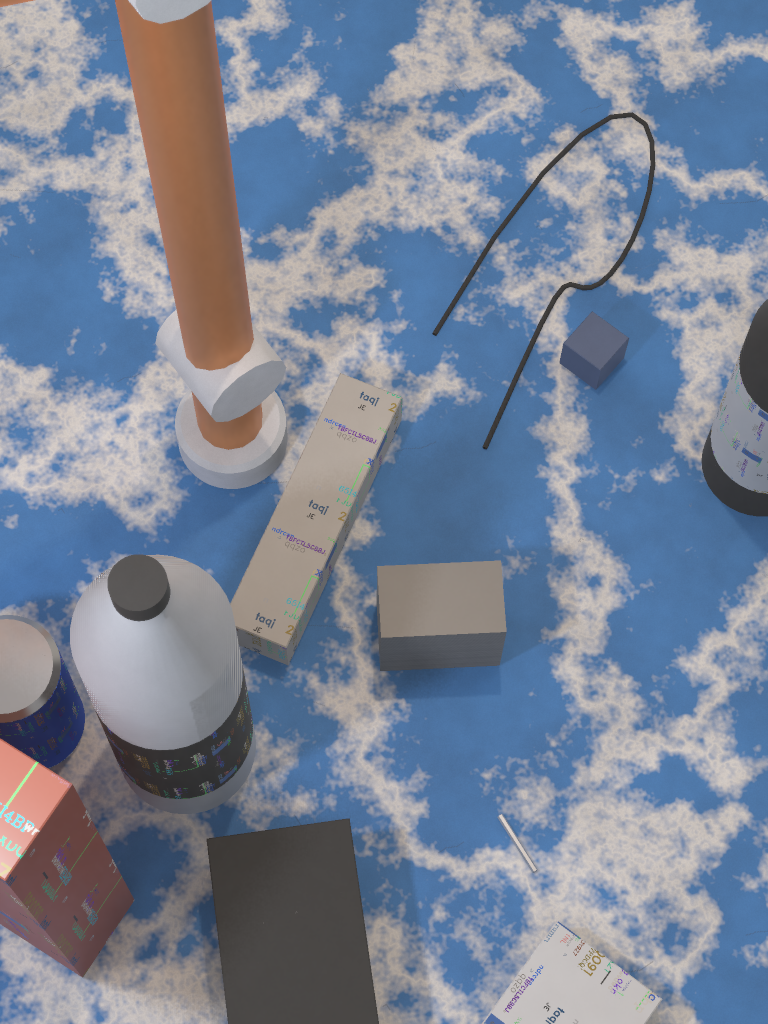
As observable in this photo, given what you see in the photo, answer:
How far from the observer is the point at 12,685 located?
1.20 metres

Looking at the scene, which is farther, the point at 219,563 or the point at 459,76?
the point at 459,76

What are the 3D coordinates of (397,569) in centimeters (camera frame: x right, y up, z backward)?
(0.8, -3.6, -128.7)

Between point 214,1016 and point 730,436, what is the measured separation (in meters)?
0.48

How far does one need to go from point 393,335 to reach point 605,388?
0.493ft

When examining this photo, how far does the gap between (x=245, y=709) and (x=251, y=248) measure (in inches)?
15.11

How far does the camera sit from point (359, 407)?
1.36 meters

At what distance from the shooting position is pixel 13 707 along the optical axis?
1.20 meters

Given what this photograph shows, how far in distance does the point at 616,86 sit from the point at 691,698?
462 millimetres

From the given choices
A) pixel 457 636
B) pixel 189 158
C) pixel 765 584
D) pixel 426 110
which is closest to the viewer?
pixel 189 158

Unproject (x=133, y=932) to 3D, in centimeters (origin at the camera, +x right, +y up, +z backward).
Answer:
(-15.4, -25.9, -127.2)

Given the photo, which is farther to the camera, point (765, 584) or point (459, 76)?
point (459, 76)

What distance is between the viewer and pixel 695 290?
143.9 centimetres

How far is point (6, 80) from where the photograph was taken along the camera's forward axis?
4.912 ft

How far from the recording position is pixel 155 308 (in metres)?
1.43

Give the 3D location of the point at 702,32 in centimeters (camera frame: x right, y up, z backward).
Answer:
(23.4, 35.2, -151.8)

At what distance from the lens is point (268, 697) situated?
4.358 feet

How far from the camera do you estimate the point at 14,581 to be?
1356mm

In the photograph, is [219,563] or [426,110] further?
[426,110]

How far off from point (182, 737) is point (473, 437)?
0.36m

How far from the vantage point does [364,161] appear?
147.5 cm

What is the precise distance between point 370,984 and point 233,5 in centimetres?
73.2

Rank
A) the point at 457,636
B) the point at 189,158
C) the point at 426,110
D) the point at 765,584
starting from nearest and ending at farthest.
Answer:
the point at 189,158 < the point at 457,636 < the point at 765,584 < the point at 426,110
